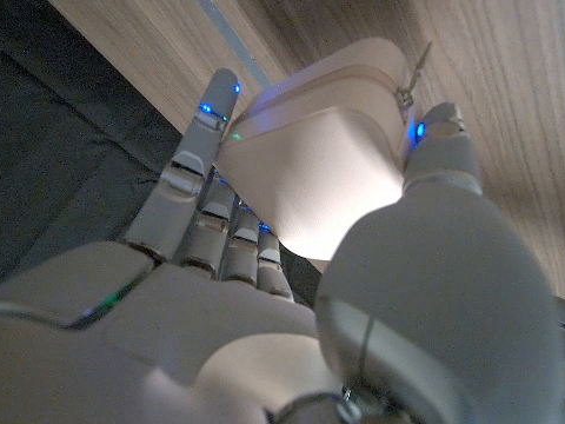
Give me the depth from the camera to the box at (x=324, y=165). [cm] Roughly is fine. 10 cm.
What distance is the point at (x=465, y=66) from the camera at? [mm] 190 mm.
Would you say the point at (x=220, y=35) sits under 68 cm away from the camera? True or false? True.
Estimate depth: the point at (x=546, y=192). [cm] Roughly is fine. 23 cm.
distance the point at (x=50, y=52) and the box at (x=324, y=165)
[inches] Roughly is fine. 23 in.
